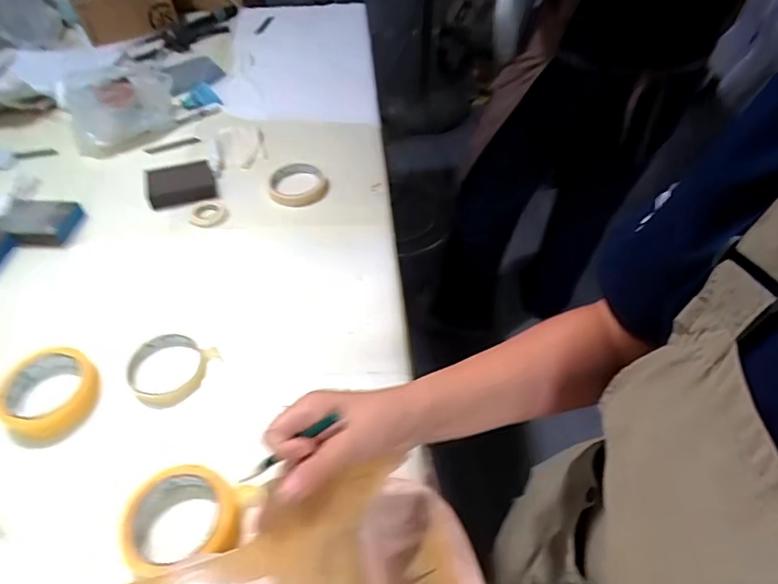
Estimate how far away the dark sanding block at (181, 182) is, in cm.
75.4
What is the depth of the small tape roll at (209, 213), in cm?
73.5
